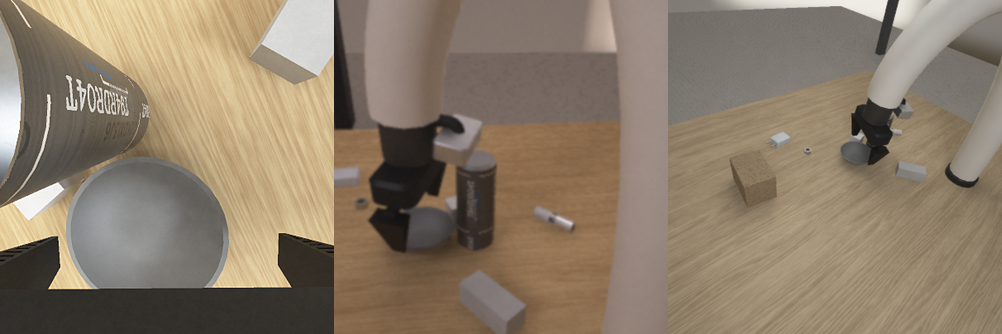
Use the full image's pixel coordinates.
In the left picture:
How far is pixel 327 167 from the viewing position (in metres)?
0.16

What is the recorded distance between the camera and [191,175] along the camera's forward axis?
14.4 cm

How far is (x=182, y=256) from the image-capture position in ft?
0.57

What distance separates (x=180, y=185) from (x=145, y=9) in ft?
0.36

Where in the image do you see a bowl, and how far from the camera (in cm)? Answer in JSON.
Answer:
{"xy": [146, 227], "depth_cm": 17.7}

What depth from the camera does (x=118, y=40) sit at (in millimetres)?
162

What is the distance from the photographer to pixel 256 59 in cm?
15.0

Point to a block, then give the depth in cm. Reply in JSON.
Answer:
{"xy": [316, 18], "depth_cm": 12.4}

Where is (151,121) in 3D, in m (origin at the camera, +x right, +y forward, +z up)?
(-0.010, 0.169, 0.030)

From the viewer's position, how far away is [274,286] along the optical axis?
0.18m

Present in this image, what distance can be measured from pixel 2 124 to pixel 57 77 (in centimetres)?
1.7

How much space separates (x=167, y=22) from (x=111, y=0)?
38mm

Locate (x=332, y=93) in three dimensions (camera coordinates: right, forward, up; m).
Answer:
(0.097, 0.156, 0.043)

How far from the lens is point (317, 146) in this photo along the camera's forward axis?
0.16 meters

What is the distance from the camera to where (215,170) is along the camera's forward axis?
0.17 m

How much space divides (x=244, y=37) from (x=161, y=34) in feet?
0.16
